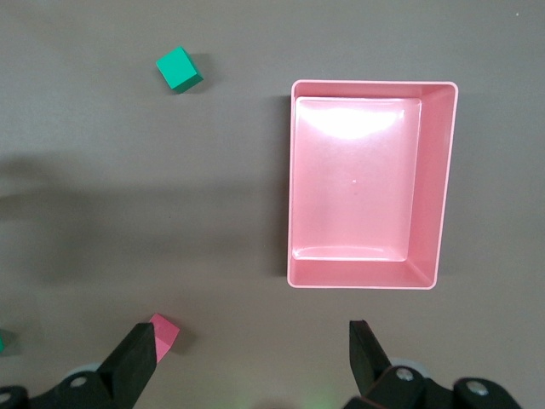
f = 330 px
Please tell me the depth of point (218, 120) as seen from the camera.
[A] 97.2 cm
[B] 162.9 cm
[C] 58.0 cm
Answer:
[C]
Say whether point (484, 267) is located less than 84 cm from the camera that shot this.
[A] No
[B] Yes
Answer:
[B]
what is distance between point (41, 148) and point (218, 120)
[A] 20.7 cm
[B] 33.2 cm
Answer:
[B]
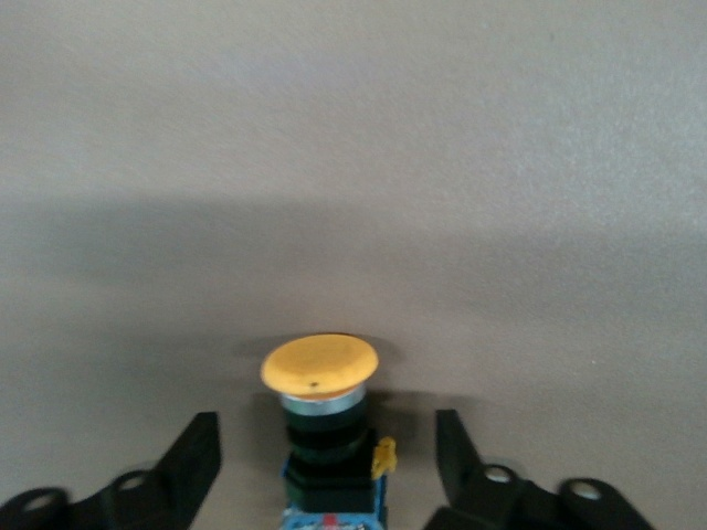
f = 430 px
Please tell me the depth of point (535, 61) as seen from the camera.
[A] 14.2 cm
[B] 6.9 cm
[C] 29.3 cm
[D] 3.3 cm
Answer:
[A]
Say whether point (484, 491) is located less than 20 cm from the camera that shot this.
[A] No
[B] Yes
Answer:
[B]
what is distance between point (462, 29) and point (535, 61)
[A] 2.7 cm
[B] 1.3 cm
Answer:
[A]
